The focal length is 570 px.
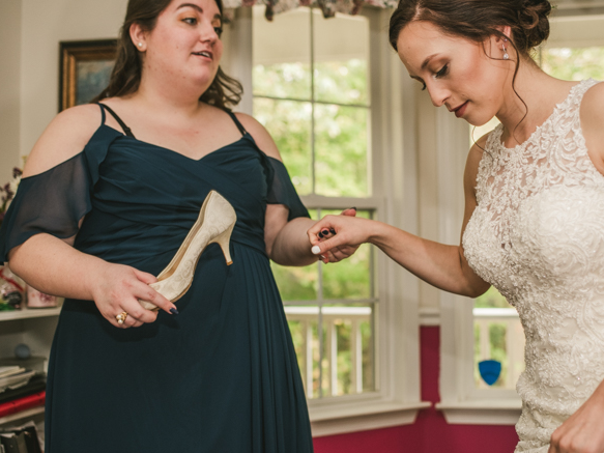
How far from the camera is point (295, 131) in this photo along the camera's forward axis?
3006mm

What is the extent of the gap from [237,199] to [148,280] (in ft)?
1.16

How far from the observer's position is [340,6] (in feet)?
8.14

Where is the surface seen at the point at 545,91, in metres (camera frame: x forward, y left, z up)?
(1.20, -0.53, 0.29)

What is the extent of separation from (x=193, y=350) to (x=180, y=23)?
2.59 feet

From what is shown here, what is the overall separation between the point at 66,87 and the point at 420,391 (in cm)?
216

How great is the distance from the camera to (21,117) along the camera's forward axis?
2661 mm

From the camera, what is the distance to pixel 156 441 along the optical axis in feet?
3.90

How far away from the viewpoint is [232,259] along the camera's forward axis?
4.39 ft

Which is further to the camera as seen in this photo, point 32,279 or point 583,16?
point 583,16

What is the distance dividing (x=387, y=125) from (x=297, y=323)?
1.23 meters

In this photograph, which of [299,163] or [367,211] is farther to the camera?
[299,163]

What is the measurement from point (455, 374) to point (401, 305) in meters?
0.42

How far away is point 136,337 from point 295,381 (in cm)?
38

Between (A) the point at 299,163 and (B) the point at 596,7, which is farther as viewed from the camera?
(A) the point at 299,163

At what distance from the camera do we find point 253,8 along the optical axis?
2758 millimetres

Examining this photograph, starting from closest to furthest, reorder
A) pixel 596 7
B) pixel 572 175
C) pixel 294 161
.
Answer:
1. pixel 572 175
2. pixel 596 7
3. pixel 294 161

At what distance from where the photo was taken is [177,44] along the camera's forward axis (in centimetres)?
142

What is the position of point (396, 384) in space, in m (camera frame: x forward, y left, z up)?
(2.76, -0.47, -0.78)

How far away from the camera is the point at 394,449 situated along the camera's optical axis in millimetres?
2675

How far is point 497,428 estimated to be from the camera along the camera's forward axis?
263cm

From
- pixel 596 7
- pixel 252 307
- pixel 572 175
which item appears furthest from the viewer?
pixel 596 7

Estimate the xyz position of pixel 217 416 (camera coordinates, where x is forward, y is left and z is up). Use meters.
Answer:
(1.21, 0.18, -0.40)
